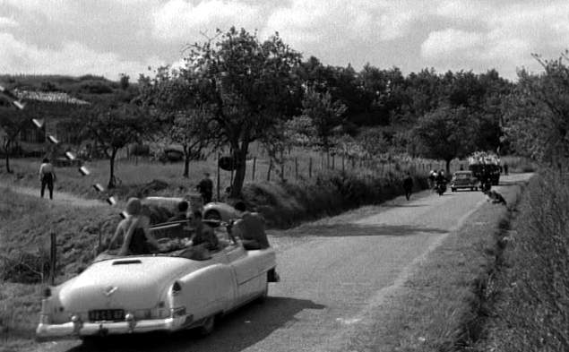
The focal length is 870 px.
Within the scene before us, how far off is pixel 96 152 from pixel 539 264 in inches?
877

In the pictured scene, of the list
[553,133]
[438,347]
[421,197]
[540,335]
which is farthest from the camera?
[421,197]

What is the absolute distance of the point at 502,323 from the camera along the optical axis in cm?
1132

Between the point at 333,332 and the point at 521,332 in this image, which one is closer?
the point at 521,332

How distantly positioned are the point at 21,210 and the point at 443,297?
20664mm

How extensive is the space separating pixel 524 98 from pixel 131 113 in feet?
49.1

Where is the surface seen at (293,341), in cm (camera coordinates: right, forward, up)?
(11, 1024, -195)

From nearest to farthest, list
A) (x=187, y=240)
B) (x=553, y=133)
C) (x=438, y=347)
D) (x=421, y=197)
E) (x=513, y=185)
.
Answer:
(x=438, y=347)
(x=187, y=240)
(x=553, y=133)
(x=421, y=197)
(x=513, y=185)

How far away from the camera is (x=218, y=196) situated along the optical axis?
31198 millimetres

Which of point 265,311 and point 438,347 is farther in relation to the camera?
point 265,311

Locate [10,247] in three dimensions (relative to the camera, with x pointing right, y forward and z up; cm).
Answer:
(-827, 2621, -216)

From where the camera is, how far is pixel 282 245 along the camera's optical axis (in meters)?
22.5

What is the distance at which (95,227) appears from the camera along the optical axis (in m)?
25.3

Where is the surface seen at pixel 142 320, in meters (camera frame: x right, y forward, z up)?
(-1.56, 9.51, -1.58)

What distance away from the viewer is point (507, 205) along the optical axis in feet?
115

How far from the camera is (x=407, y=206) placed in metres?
41.3

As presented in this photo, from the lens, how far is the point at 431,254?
19123mm

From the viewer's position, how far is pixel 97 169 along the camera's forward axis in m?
36.6

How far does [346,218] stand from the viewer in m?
33.6

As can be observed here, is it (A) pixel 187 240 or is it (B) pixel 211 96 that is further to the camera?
(B) pixel 211 96

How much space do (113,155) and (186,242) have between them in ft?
72.6

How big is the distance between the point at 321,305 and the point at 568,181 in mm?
3859

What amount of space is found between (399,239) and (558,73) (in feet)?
35.2
